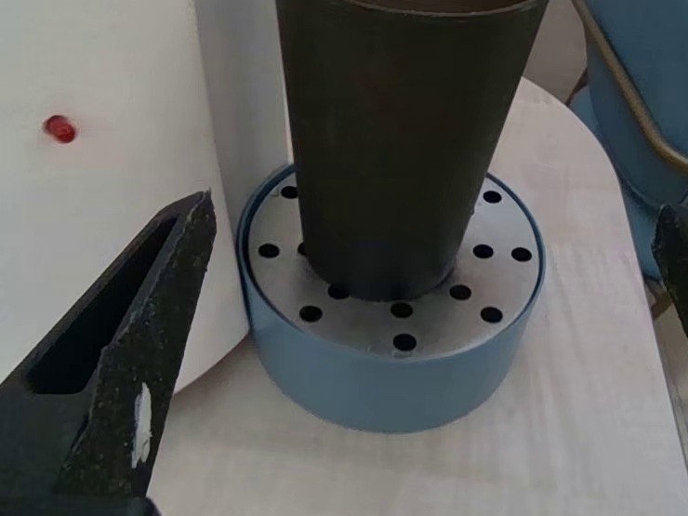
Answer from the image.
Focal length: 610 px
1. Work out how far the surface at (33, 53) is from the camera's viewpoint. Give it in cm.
The depth is 12.8 cm.
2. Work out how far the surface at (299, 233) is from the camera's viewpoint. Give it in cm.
The surface at (299, 233) sits about 24.2 cm away.
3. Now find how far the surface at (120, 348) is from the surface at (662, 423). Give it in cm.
It comes to 23.2 cm.
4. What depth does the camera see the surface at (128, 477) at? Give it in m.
About 0.085 m.
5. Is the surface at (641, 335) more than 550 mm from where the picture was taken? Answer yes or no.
no
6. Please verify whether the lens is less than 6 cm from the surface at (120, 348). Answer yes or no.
no
